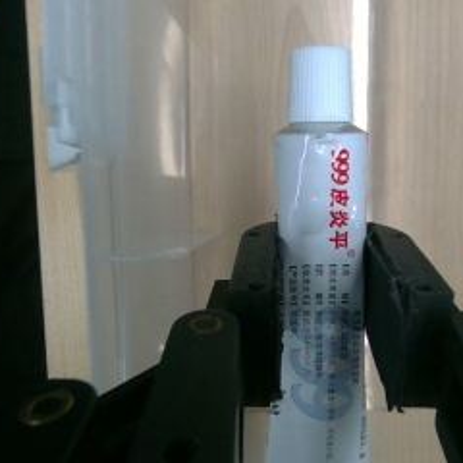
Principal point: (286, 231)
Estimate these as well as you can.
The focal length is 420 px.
What would the coordinates of the small white tube be in the camera's reference frame (x right, y down, z forward), in mm?

(8, -2, 93)

